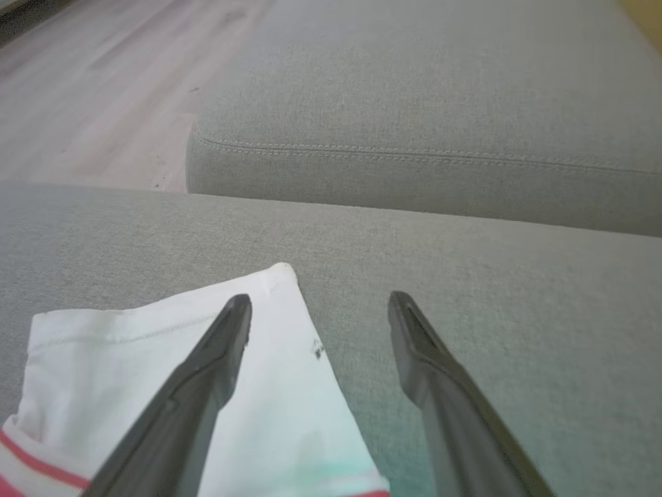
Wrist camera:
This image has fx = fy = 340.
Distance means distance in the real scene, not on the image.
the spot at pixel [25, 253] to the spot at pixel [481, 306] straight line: 11.2 in.
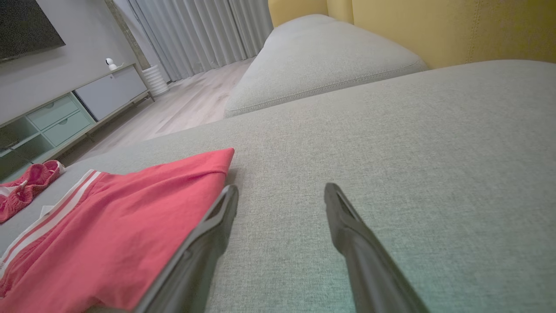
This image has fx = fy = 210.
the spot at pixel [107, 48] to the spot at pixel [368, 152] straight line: 138.4 in.
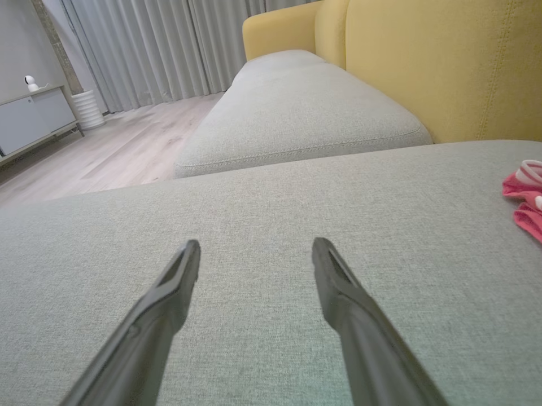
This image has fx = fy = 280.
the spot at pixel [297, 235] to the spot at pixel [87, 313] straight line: 7.1 in.
